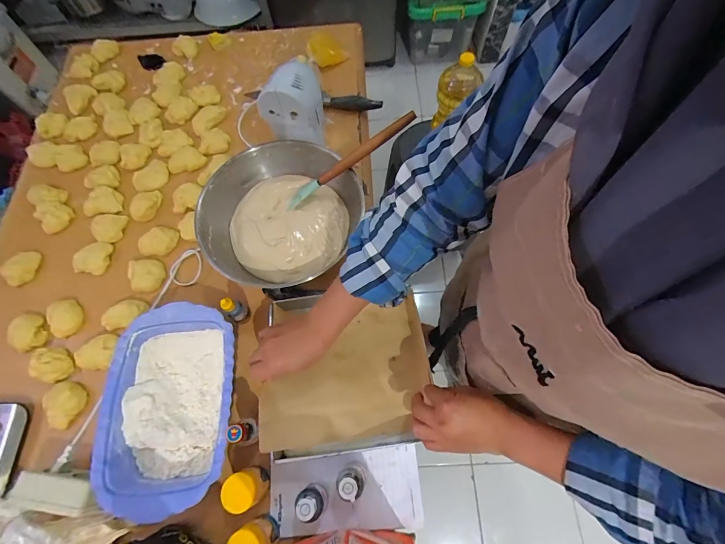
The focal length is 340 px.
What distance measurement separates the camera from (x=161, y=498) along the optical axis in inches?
16.64

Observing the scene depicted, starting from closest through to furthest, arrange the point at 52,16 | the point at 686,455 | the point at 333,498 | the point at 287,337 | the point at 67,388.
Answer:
the point at 686,455
the point at 287,337
the point at 333,498
the point at 67,388
the point at 52,16

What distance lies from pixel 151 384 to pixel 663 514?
614 mm

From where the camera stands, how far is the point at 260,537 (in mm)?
414

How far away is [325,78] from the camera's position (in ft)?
2.576

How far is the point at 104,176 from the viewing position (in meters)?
0.659

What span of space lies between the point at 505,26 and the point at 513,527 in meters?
2.104

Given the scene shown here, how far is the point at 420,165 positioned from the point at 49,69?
2330 mm

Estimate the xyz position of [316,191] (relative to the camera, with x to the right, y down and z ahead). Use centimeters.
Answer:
(-8.2, -14.4, 60.4)

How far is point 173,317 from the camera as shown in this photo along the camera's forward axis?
1.683 feet

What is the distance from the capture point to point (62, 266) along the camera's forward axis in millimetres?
646

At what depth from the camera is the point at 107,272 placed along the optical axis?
2.033ft

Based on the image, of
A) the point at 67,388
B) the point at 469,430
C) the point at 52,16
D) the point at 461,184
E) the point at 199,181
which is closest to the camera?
the point at 461,184

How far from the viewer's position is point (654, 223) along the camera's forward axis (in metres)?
0.158

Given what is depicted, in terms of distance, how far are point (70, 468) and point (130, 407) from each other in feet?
0.417

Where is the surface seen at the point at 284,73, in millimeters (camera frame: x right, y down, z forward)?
(-116, -295, 504)

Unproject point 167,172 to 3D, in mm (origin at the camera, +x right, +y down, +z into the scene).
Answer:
(-390, -198, 676)

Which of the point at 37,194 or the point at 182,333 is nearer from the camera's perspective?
the point at 182,333

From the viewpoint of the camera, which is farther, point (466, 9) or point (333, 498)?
point (466, 9)

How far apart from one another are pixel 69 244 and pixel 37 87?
1.683m

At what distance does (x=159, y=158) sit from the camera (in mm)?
691

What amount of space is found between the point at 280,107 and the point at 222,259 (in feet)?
0.828
